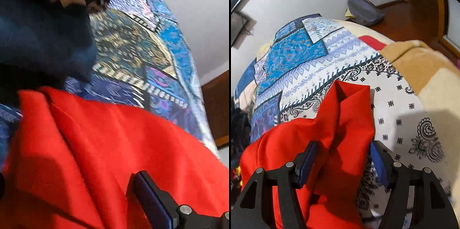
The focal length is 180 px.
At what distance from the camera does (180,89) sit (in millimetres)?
266

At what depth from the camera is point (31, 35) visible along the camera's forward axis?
8.7 cm

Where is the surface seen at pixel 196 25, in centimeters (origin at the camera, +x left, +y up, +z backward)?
(-83.6, 82.7, -138.1)

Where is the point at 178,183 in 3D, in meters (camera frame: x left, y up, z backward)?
(-0.049, -0.047, -0.115)

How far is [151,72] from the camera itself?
0.243 metres

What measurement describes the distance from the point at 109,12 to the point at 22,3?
21.2cm

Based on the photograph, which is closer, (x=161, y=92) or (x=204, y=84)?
(x=161, y=92)

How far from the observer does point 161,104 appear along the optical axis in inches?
8.74

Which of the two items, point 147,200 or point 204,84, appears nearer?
point 147,200

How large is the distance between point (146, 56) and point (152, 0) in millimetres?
391

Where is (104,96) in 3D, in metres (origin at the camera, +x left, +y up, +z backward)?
(0.010, 0.019, -0.185)

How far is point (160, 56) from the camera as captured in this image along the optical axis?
278 millimetres

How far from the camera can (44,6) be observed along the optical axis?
0.088 meters

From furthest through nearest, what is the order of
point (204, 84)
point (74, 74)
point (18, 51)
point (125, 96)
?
point (204, 84) → point (125, 96) → point (74, 74) → point (18, 51)

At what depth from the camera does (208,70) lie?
1.944 m

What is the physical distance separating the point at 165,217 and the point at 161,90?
18.6cm

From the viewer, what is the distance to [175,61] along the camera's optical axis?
0.309 m

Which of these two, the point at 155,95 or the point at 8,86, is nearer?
the point at 8,86

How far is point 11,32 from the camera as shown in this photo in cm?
7.8

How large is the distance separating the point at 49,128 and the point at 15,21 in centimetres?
6.5

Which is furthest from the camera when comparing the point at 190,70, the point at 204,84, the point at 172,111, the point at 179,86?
the point at 204,84

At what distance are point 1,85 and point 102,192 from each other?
130 millimetres
